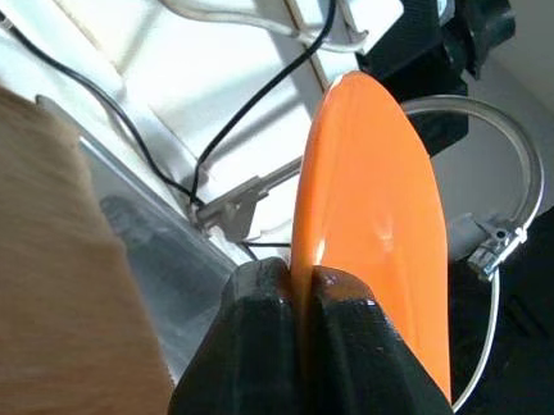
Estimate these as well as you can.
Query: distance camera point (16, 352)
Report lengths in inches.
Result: 7.6 inches.
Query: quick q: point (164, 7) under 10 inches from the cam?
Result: Nope.
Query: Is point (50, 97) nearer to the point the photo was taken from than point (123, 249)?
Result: Nope.
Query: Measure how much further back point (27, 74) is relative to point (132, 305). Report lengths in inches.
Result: 2.2 inches.
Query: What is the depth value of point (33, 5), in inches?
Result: 14.7 inches.
